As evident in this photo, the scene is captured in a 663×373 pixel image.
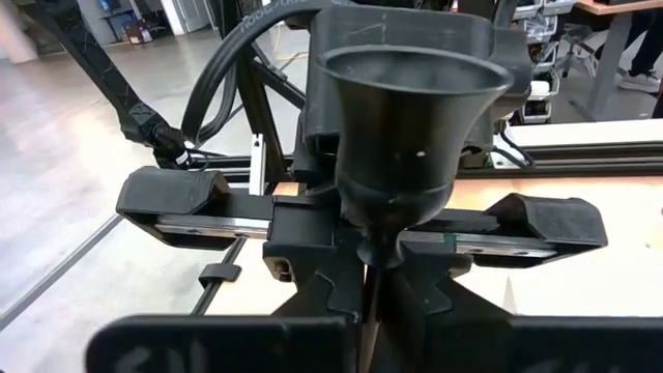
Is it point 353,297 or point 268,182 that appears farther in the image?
point 268,182

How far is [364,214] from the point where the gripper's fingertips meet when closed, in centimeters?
3.4

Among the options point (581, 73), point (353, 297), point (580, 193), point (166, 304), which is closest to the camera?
point (353, 297)

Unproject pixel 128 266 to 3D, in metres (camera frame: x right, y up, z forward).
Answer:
(-1.055, -0.405, 1.729)

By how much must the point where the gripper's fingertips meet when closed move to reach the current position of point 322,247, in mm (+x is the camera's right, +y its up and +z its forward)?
(-14, -2, 10)

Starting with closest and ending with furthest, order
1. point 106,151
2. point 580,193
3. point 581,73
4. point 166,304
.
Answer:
point 580,193 < point 166,304 < point 581,73 < point 106,151

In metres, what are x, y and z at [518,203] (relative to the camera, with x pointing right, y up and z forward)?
(0.072, -0.006, 0.130)

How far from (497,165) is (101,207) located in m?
2.46

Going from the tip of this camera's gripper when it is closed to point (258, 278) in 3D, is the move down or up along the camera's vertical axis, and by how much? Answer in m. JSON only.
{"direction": "down", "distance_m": 0.106}

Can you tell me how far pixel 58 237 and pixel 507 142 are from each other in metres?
2.47

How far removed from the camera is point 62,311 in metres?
1.55

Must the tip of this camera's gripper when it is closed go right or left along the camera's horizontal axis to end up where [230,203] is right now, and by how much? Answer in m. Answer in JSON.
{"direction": "left", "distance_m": 0.052}

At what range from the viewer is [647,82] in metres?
2.12

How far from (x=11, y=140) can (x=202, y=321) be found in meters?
4.93

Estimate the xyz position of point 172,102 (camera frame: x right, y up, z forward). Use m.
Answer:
(-1.583, 0.859, 3.311)

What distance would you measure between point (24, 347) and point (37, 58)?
5.89 metres

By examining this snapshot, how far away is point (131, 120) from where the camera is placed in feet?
1.99

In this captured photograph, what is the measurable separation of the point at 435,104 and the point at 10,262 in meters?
2.64

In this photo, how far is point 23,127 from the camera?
151.00 inches

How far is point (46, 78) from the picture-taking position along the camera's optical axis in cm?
550.7

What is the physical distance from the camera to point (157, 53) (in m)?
5.10

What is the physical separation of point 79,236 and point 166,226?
93.83 inches

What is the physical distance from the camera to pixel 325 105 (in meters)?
0.10

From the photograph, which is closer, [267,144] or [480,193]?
[480,193]

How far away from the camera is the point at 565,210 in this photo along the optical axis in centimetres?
12.5

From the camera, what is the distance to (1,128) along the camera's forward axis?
3881 mm

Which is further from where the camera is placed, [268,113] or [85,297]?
[85,297]
